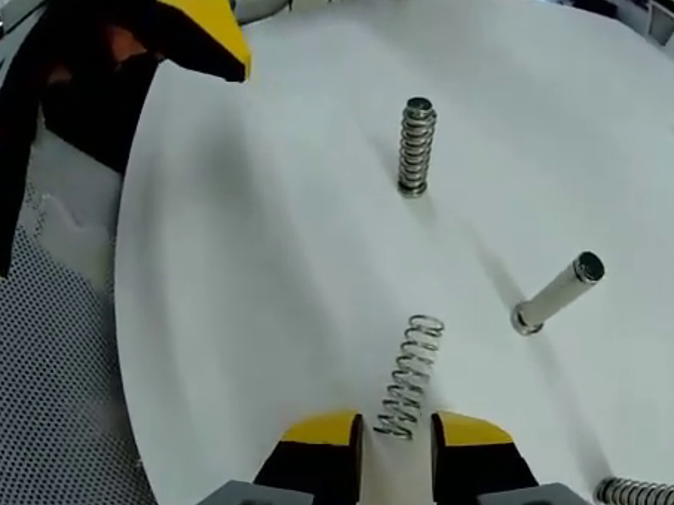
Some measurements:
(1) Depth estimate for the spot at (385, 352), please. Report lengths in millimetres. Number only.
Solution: 129
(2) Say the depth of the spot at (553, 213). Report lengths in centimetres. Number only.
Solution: 15.2
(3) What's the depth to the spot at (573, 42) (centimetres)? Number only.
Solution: 29.9
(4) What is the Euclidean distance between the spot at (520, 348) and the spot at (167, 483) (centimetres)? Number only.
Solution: 18.6
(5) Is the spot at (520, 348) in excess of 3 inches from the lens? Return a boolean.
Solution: true
